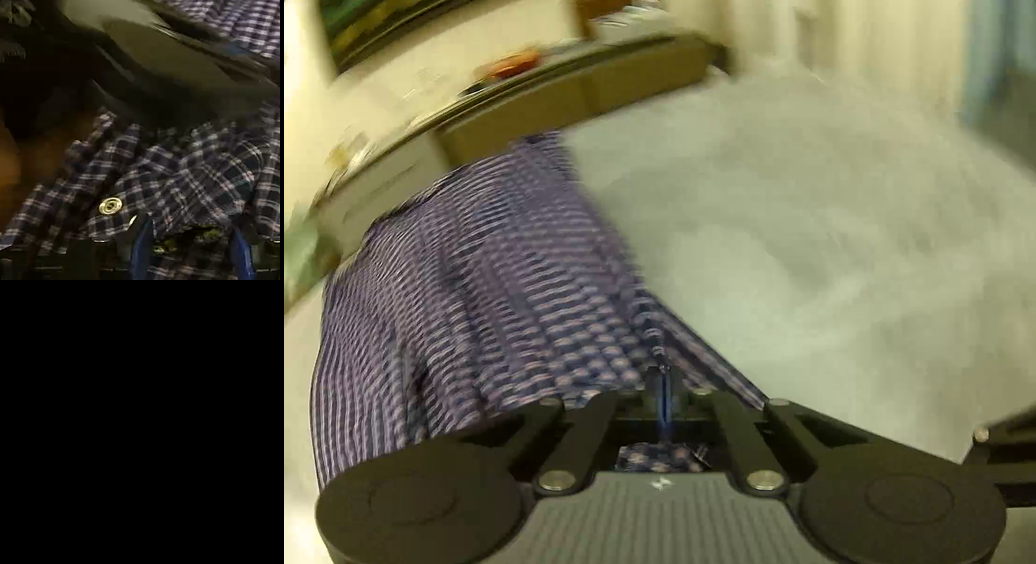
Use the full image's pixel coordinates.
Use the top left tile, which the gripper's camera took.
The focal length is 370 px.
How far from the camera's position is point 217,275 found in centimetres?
15.2

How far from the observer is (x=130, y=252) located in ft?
0.319

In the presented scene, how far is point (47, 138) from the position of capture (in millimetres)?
140

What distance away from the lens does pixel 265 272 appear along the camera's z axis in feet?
0.281

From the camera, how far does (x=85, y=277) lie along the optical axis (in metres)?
0.081
